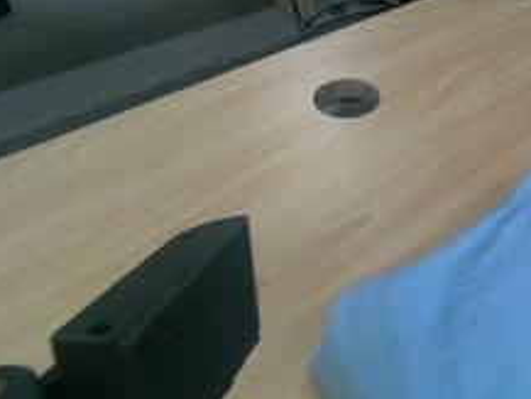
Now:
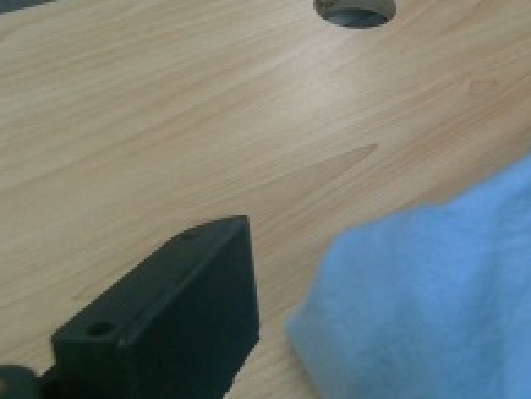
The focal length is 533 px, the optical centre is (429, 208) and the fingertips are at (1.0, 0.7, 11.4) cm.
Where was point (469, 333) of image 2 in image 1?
[434, 355]
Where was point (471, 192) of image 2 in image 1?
[433, 254]
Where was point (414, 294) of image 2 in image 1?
[395, 331]
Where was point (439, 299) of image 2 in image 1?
[412, 333]
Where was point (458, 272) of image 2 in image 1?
[424, 314]
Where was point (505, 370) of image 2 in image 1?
[460, 379]
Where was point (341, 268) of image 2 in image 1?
[345, 315]
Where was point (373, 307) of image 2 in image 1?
[368, 342]
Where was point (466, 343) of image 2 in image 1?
[432, 362]
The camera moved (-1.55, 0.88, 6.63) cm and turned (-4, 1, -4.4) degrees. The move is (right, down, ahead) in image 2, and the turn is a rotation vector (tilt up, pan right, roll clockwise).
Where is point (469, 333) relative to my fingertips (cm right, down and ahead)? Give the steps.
Match in image 1: (434, 355)
Lens distortion: small
Corrected for the turn = (434, 355) rotated by (4, -1, 4.4) degrees = (415, 315)
Parallax in x = 415 - 469 = -54 px
Pixels from centre = 415 - 429 = -14 px
Depth = (focal length × move right - pixels from centre × move ahead) / parallax = (533 × (-1.55) - (-14) × 6.63) / (-54) = (-826.15 - (-92.82)) / (-54) = -733.33 / (-54) = 13.6 cm
Right of the camera = (x - centre x) × depth / focal length = (469 - 429) × 13.6 / 533 = 1.0 cm
Down from the camera = (y - centre y) × depth / focal length = (333 - 208) × 13.6 / 533 = 3.2 cm
From the fingertips = (right, down, depth) - fingertips = (1.0, 3.2, 13.6) - (1.0, 0.7, 11.4) = (0.0, 2.5, 2.2) cm
Is that point where the fingertips would close? no
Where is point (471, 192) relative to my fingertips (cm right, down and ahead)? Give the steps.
Match in image 1: (433, 254)
Lens distortion: small
Corrected for the turn = (433, 254) rotated by (4, -1, 4.4) degrees = (422, 217)
Parallax in x = 422 - 471 = -49 px
Pixels from centre = 422 - 429 = -7 px
Depth = (focal length × move right - pixels from centre × move ahead) / parallax = (533 × (-1.55) - (-7) × 6.63) / (-49) = (-826.15 - (-46.41)) / (-49) = -779.74 / (-49) = 15.9 cm
Right of the camera = (x - centre x) × depth / focal length = (471 - 429) × 15.9 / 533 = 1.3 cm
Down from the camera = (y - centre y) × depth / focal length = (192 - 208) × 15.9 / 533 = -0.5 cm
From the fingertips = (right, down, depth) - fingertips = (1.3, -0.5, 15.9) - (1.0, 0.7, 11.4) = (0.3, -1.2, 4.5) cm
Is that point where the fingertips would close? no
